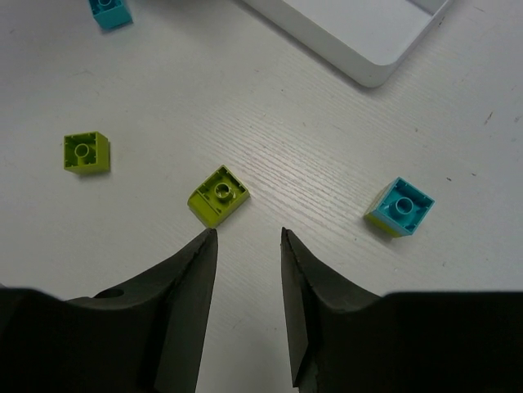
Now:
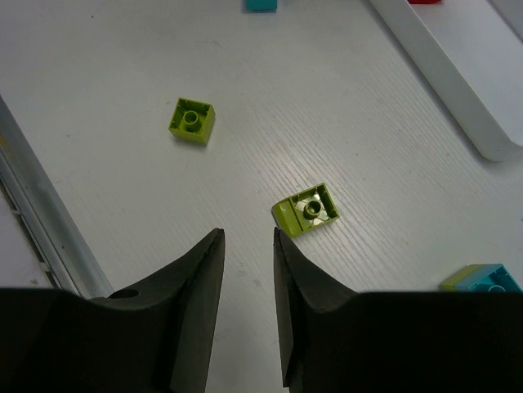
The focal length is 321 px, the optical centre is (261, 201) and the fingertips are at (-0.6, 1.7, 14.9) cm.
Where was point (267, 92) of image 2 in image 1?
[150, 100]
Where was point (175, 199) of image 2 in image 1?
[98, 231]
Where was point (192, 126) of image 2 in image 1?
[87, 157]
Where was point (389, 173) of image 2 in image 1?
[286, 133]
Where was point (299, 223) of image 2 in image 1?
[213, 209]
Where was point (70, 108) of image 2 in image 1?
out of view
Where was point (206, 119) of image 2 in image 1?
[96, 146]
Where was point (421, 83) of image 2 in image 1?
[287, 40]
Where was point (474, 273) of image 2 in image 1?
[384, 194]
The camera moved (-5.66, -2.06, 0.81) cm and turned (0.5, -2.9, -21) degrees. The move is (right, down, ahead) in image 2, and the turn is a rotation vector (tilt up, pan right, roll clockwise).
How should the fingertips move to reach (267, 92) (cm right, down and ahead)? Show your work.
In image 1: (150, 100)
Lens distortion: small
Without the rotation = (150, 100) rotated by (-0.5, 2.9, 21) degrees = (210, 75)
Parallax in x = 210 − 267 = -57 px
Pixels from centre = 210 − 261 = -51 px
Depth = (focal length × move right − pixels from centre × move ahead) ÷ parallax = (321 × (-5.66) − (-51) × 0.81) ÷ (-57) = (-1816.86 − (-41.31)) ÷ (-57) = -1775.55 ÷ (-57) = 31.1 cm
Right of the camera = (x − centre x) × depth ÷ focal length = (267 − 261) × 31.1 ÷ 321 = 0.6 cm
Down from the camera = (y − centre y) × depth ÷ focal length = (92 − 201) × 31.1 ÷ 321 = -10.6 cm
From the fingertips = (right, down, depth) − fingertips = (0.6, -10.6, 31.1) − (-0.6, 1.7, 14.9) = (1.2, -12.3, 16.2) cm
Would closing now pinch that exact spot? no
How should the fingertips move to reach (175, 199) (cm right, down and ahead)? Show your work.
In image 1: (98, 231)
Lens distortion: small
Without the rotation = (98, 231) rotated by (-0.5, 2.9, 21) degrees = (117, 177)
Parallax in x = 117 − 175 = -58 px
Pixels from centre = 117 − 261 = -144 px
Depth = (focal length × move right − pixels from centre × move ahead) ÷ parallax = (321 × (-5.66) − (-144) × 0.81) ÷ (-58) = (-1816.86 − (-116.64)) ÷ (-58) = -1700.22 ÷ (-58) = 29.3 cm
Right of the camera = (x − centre x) × depth ÷ focal length = (175 − 261) × 29.3 ÷ 321 = -7.8 cm
Down from the camera = (y − centre y) × depth ÷ focal length = (199 − 201) × 29.3 ÷ 321 = -0.2 cm
From the fingertips = (right, down, depth) − fingertips = (-7.8, -0.2, 29.3) − (-0.6, 1.7, 14.9) = (-7.2, -1.9, 14.4) cm
Would closing now pinch that exact spot? no
